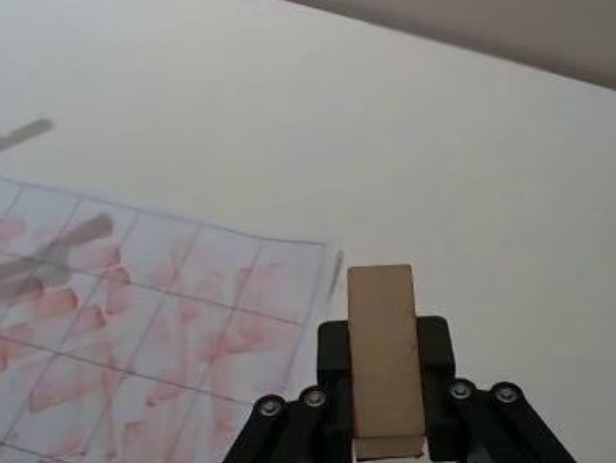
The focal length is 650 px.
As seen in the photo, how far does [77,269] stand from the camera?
31.2 centimetres

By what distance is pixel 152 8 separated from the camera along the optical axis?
1.383ft

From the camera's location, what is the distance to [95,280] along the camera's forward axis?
0.31 meters

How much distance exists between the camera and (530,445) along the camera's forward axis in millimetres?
131

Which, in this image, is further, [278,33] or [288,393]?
[278,33]

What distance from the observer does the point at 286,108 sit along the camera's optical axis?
1.203 feet

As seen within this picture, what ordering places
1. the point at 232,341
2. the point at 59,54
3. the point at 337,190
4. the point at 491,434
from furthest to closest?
1. the point at 59,54
2. the point at 337,190
3. the point at 232,341
4. the point at 491,434

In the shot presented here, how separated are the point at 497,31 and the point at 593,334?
0.19 metres

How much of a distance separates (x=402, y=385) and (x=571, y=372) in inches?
5.74

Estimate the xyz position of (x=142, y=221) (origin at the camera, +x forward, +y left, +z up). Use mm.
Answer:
(326, 81, 6)

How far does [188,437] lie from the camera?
0.864ft

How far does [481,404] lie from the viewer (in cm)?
14.4

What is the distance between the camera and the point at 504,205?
32.0 centimetres

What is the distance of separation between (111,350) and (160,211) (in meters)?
0.07

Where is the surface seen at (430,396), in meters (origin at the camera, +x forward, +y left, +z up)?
(0.151, -0.029, -0.038)

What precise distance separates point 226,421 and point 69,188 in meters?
0.15

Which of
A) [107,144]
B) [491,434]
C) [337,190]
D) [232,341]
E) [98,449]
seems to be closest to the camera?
[491,434]

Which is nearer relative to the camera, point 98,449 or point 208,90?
point 98,449

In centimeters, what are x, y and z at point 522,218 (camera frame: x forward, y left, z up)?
(31.5, -10.7, 0.7)

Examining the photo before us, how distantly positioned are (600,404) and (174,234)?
206 millimetres

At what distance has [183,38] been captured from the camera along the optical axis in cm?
40.4

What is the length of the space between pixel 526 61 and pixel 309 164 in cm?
15.5

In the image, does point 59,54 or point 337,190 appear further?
point 59,54
